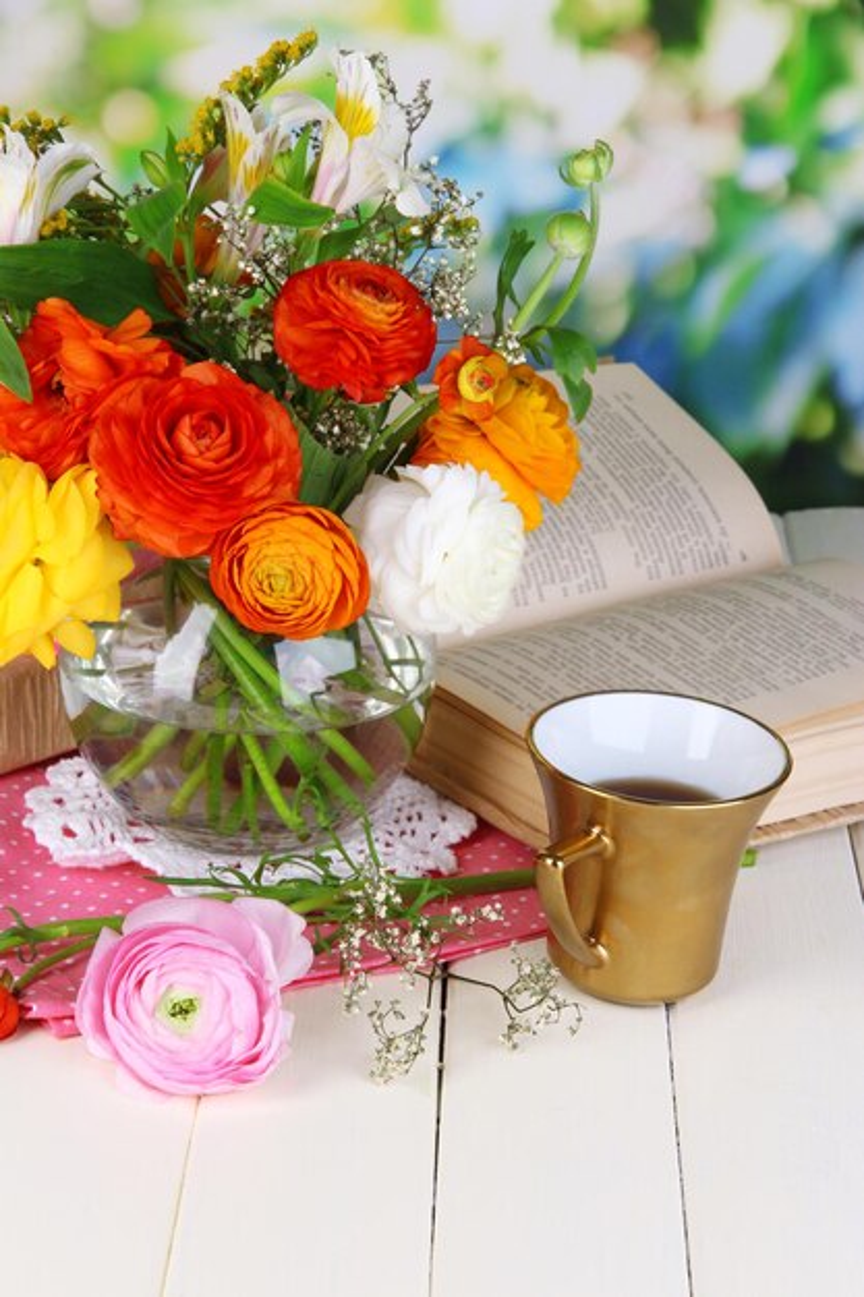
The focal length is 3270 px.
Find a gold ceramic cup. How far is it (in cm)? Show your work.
Location: (645, 836)
Opposite edges: (620, 1001), (666, 695)
Size in the image = √((666 - 620)² + (1001 - 695)²) = 309 px
Real size ≈ 9.7 cm
Depth = focal length × real size / size in the image = 3270 × 9.7 / 309 = 102.7 cm
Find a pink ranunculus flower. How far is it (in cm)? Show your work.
Location: (193, 993)
Opposite edges: (88, 1043), (307, 939)
Size in the image = √((307 - 88)² + (1043 - 939)²) = 242 px
Real size ≈ 7.2 cm
Depth = focal length × real size / size in the image = 3270 × 7.2 / 242 = 97.3 cm
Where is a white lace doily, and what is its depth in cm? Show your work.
Location: (121, 840)
Opposite edges: (25, 823), (465, 836)
Size in the image = √((465 - 25)² + (836 - 823)²) = 440 px
Real size ≈ 15.1 cm
Depth = focal length × real size / size in the image = 3270 × 15.1 / 440 = 112.2 cm
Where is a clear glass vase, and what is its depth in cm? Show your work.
Location: (243, 722)
Opposite edges: (69, 709), (417, 734)
Size in the image = √((417 - 69)² + (734 - 709)²) = 349 px
Real size ≈ 11.4 cm
Depth = focal length × real size / size in the image = 3270 × 11.4 / 349 = 106.8 cm
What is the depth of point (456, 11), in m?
1.652
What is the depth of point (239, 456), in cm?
97.5
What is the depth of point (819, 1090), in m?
0.996
